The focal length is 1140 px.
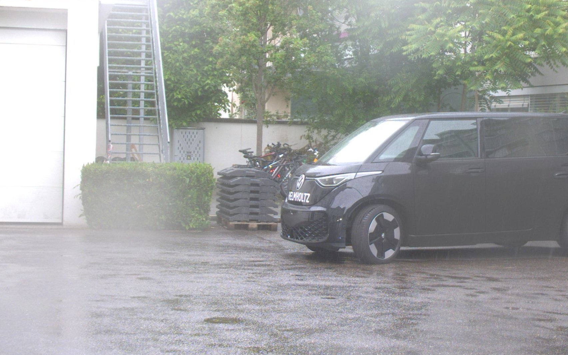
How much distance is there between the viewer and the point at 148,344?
25.1 ft

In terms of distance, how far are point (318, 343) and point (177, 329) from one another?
3.46ft

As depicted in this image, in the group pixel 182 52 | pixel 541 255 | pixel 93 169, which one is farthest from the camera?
pixel 182 52

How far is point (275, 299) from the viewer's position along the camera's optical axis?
10210 millimetres

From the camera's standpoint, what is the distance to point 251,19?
2549 centimetres

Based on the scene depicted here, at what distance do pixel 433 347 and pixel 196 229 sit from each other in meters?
9.78

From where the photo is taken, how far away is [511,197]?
14.3m

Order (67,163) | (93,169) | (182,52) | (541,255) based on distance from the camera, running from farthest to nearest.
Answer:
1. (182,52)
2. (67,163)
3. (93,169)
4. (541,255)

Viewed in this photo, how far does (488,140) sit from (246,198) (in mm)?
4930

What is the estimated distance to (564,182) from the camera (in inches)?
572

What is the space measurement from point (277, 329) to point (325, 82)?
19677mm

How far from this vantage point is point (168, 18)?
30.6m

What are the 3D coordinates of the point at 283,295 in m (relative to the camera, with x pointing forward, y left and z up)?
(10.42, 0.01, -1.07)

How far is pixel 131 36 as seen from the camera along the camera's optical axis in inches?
1179

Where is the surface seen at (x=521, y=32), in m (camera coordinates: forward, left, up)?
(23.99, -5.01, 3.04)

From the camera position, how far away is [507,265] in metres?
13.7

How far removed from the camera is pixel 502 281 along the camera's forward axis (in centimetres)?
1198

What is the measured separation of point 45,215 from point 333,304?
10704 millimetres

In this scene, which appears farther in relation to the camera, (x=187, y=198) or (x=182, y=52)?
(x=182, y=52)

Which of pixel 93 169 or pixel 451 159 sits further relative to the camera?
pixel 93 169

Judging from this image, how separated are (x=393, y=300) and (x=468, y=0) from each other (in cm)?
1587

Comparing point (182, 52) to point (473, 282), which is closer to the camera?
point (473, 282)

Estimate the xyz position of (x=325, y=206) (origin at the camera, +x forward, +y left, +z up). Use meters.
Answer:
(13.85, -0.50, -0.35)
